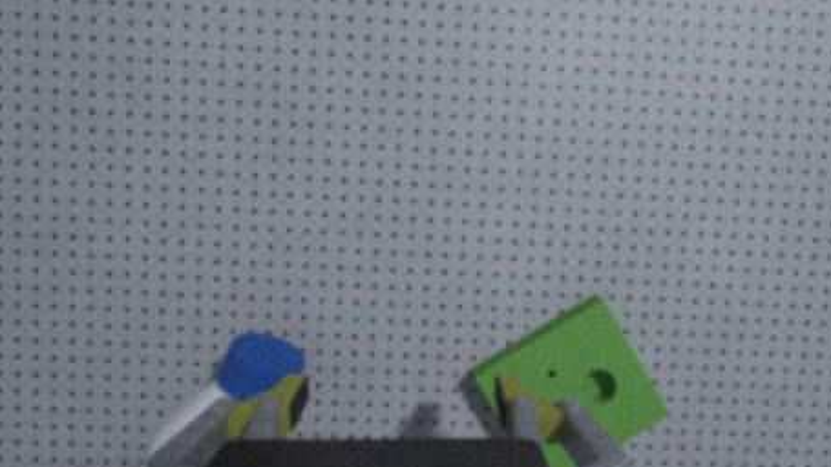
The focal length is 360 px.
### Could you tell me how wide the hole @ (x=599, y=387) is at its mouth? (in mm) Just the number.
16

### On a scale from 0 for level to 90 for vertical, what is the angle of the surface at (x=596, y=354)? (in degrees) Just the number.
0

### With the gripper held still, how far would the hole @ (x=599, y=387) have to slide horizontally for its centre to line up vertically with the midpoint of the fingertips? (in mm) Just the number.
89

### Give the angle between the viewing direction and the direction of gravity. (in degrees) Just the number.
3

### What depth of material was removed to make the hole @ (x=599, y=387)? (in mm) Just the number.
7

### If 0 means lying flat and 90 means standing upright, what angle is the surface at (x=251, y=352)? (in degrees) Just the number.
90

